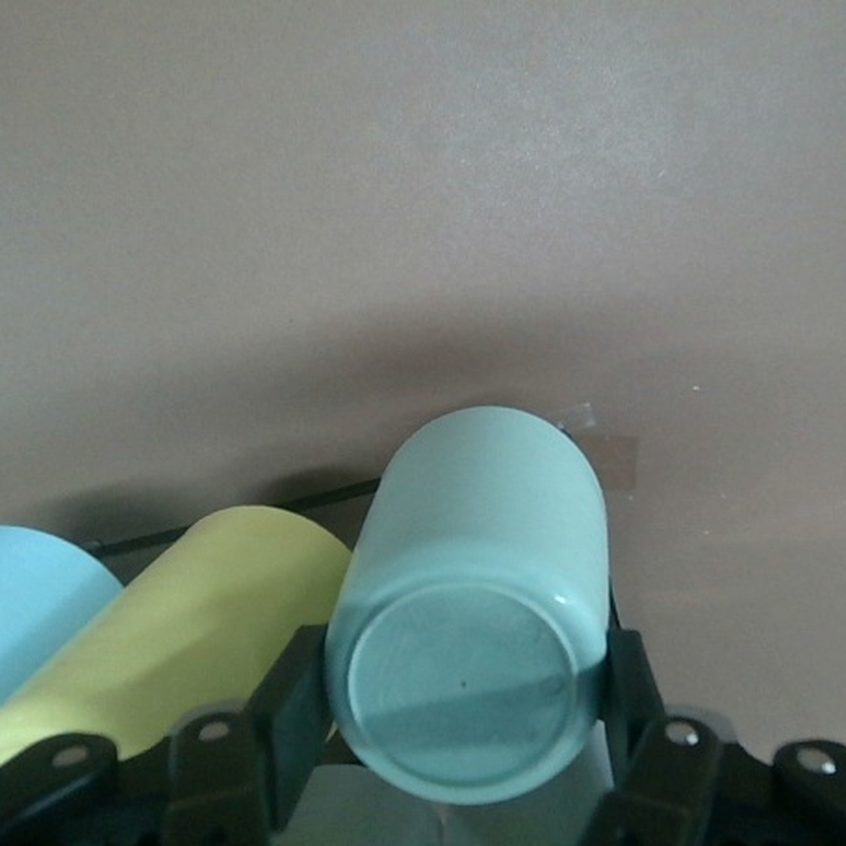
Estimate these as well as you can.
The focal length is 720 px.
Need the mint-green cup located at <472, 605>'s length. A ruler laid along the mint-green cup located at <472, 605> would read about 0.103 meters.
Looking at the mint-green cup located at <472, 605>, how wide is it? The mint-green cup located at <472, 605> is approximately 0.053 meters in width.
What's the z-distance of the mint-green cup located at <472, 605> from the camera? The camera sees the mint-green cup located at <472, 605> at a depth of 0.135 meters.
